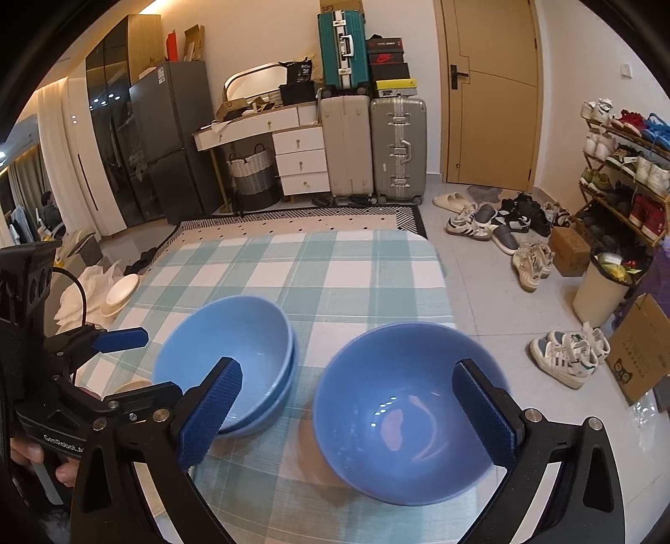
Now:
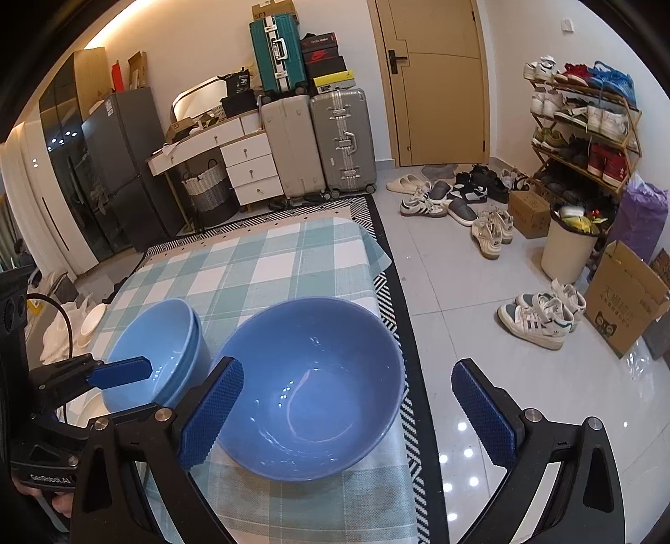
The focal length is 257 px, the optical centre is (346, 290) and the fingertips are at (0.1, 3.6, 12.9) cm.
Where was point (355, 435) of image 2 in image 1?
[444, 461]
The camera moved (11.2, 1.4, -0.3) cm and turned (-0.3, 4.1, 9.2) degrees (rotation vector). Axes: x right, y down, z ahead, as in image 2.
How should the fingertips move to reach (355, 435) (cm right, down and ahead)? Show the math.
Match in image 1: (444, 461)
Lens distortion: too large to triangulate
Depth by eye: about 22.9 cm
Right of the camera: about 0.9 cm
Down from the camera: about 14.6 cm
Offset = (right, down, depth) - fingertips = (0.9, 14.6, 22.9) - (0.1, 3.6, 12.9) = (0.8, 11.0, 10.0) cm
Between the fingers? no
